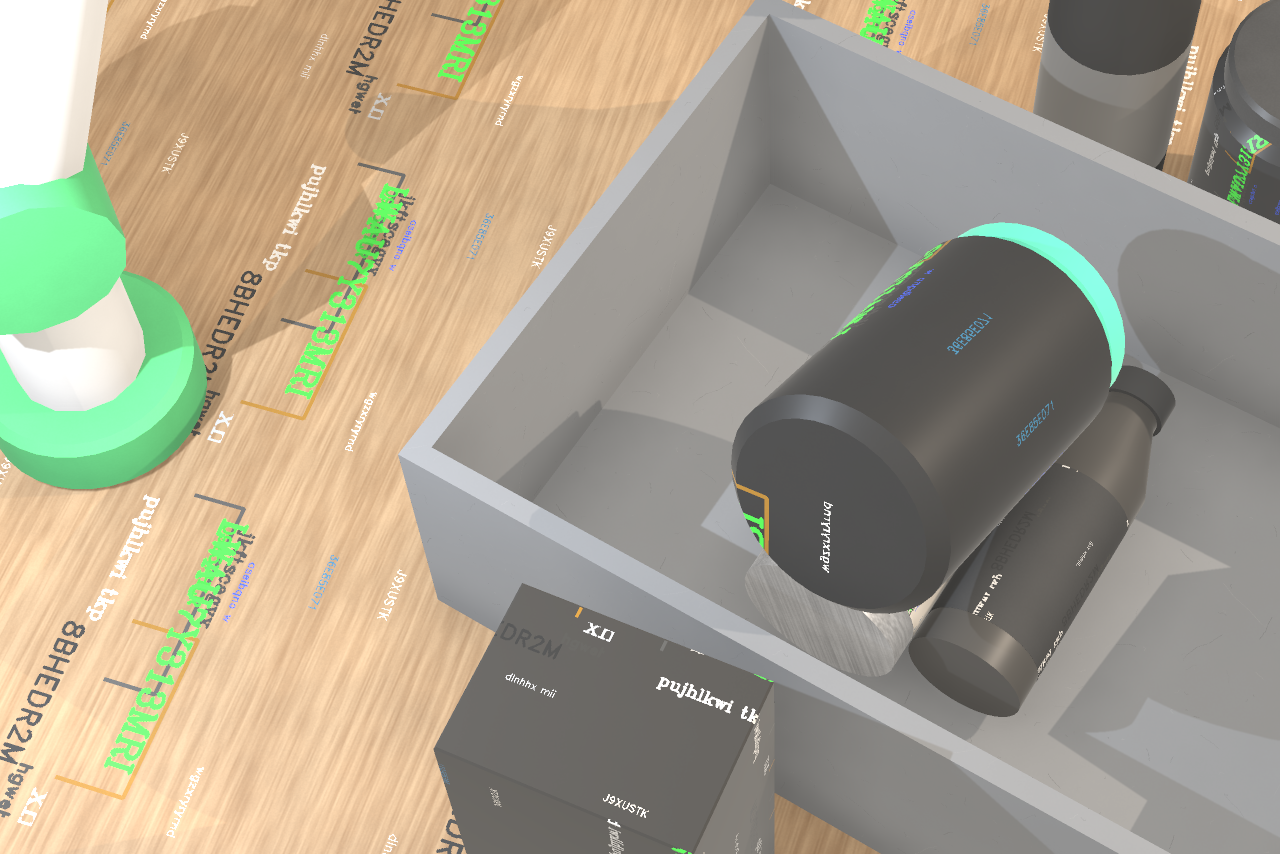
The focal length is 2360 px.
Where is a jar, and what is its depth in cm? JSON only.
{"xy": [928, 417], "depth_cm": 79.9}
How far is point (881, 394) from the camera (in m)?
0.800
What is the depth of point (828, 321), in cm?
103.6
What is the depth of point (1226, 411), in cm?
100.3
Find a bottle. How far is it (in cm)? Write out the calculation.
Position in the image: (1043, 557)
Opposite edges: (951, 698), (1151, 374)
Span in pixels = sqrt((1151 - 951)**2 + (698 - 374)**2) = 381 px
True span ~ 15.9 cm
Distance = focal length * true span / span in pixels = 2360 * 15.9 / 381 = 98.5 cm
